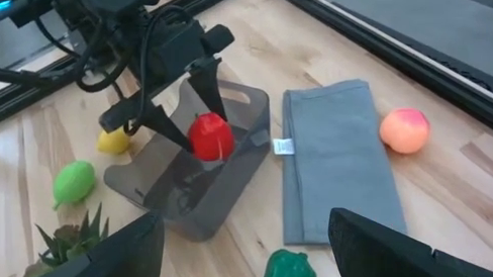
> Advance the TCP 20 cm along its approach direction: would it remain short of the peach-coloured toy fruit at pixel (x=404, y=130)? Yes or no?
Yes.
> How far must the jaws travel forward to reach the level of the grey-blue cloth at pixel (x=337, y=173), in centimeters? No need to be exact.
~26 cm.
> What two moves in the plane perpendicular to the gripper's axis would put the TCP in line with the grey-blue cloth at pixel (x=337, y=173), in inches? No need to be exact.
5 in right / 4 in down.
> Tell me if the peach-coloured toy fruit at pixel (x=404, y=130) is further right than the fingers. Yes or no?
Yes.
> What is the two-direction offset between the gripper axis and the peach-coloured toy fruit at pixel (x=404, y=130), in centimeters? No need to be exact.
20 cm right / 4 cm down.
